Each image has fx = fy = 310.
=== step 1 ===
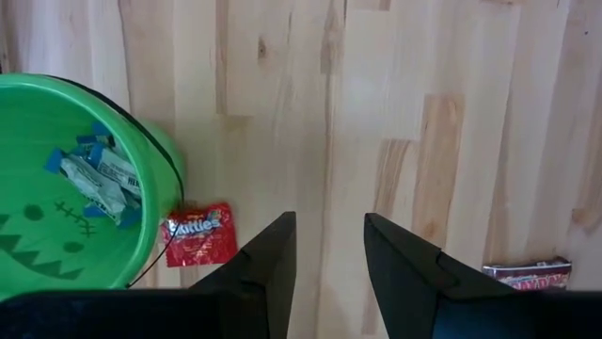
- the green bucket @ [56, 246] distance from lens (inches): 10.5
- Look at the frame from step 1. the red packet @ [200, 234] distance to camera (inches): 13.3
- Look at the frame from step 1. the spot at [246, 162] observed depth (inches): 13.1
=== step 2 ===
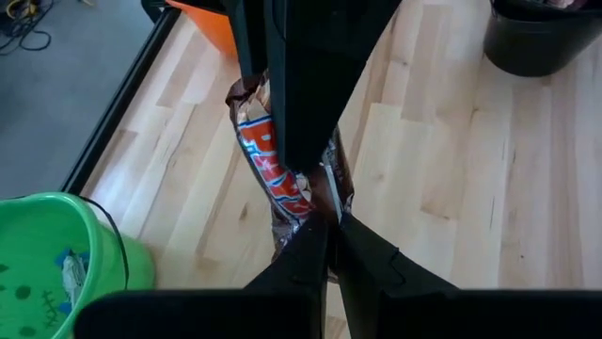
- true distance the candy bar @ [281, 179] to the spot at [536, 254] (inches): 13.9
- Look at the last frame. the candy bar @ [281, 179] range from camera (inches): 3.8
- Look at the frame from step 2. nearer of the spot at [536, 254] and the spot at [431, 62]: spot at [536, 254]
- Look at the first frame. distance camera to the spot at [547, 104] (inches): 12.4
